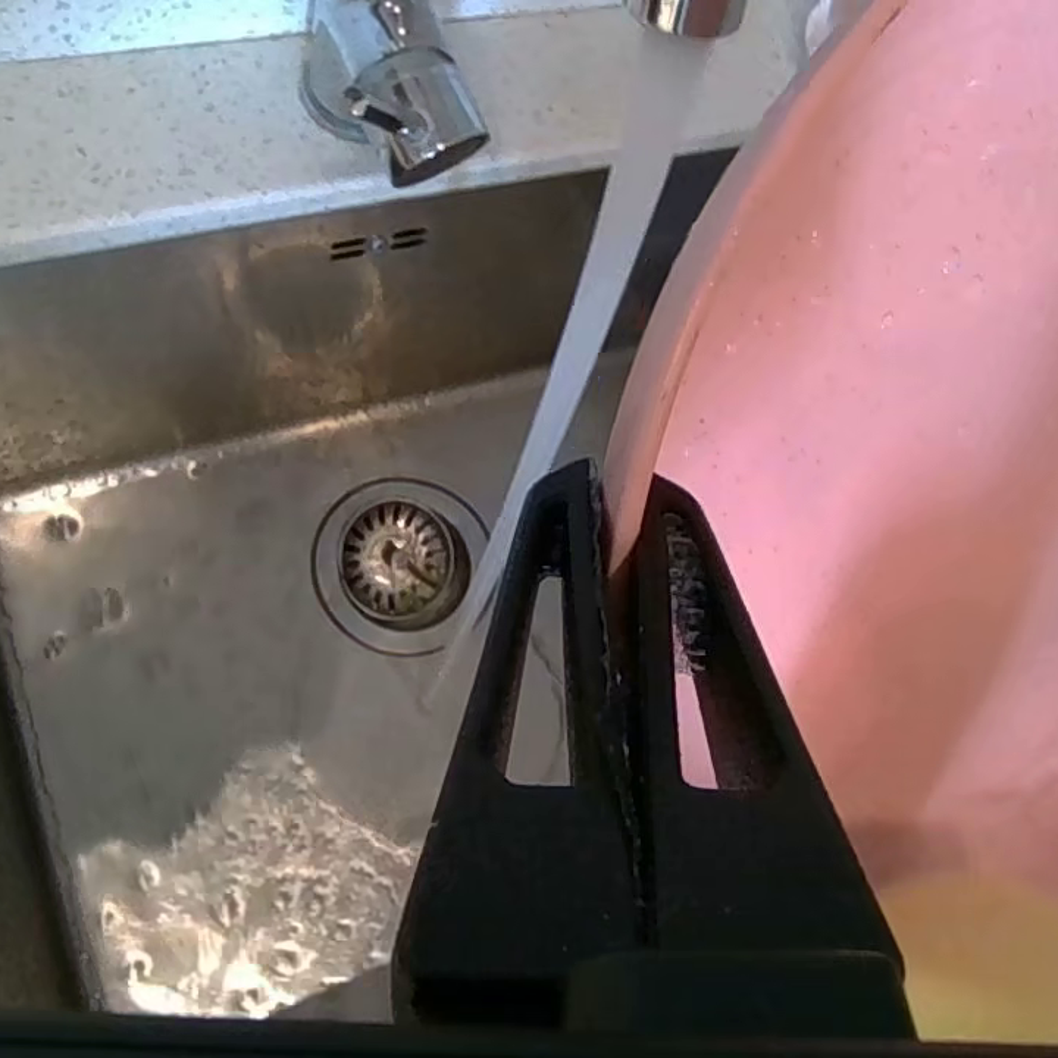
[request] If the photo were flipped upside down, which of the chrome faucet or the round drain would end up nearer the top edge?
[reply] the round drain
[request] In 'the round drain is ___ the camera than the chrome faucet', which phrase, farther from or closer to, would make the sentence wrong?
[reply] closer to
